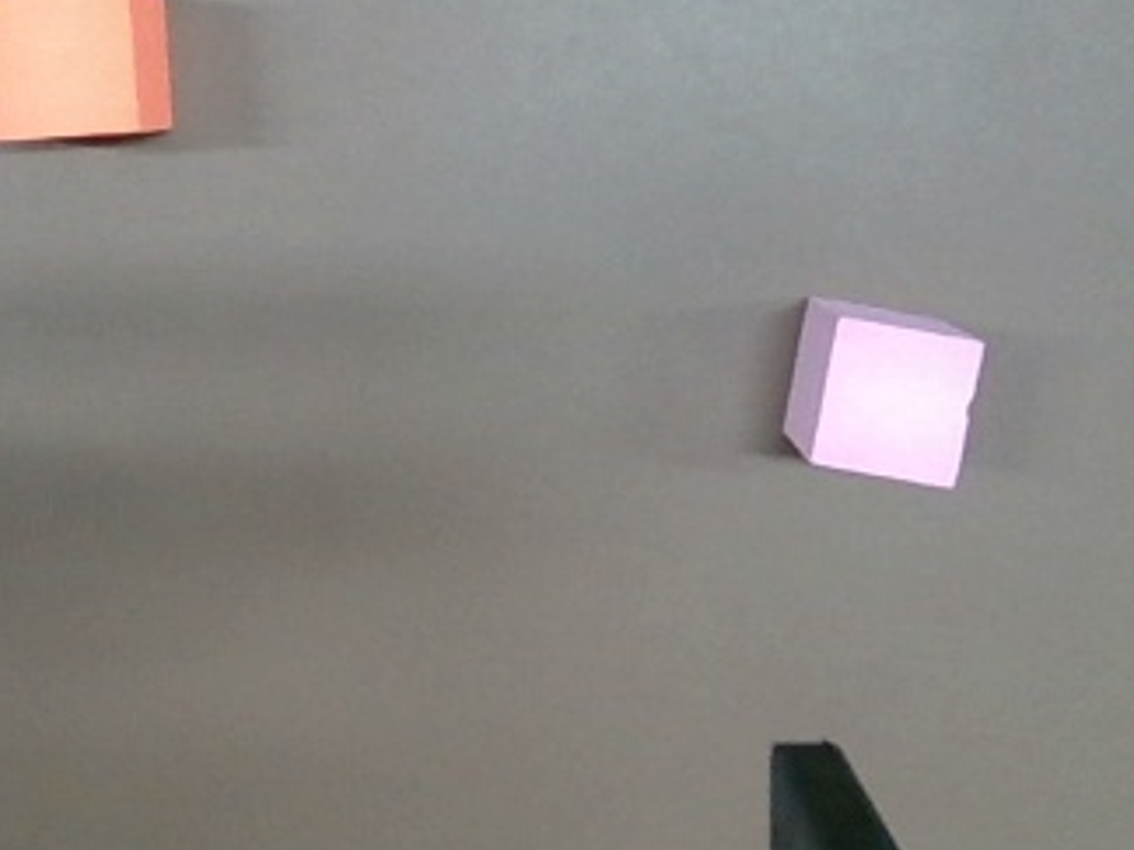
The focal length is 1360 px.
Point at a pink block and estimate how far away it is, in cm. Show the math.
Pixel: (883, 379)
Edge pixels: (867, 474), (898, 312)
Size in the image = sqrt((898 - 867)^2 + (474 - 312)^2) = 165 px
Real size ≈ 6.6 cm
Distance from the camera = focal length * real size / size in the image = 1360 * 6.6 / 165 = 54.4 cm
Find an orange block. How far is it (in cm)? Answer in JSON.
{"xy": [75, 57], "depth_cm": 53.5}
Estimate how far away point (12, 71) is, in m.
0.537
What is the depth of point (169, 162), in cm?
59.9
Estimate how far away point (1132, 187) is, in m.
0.586
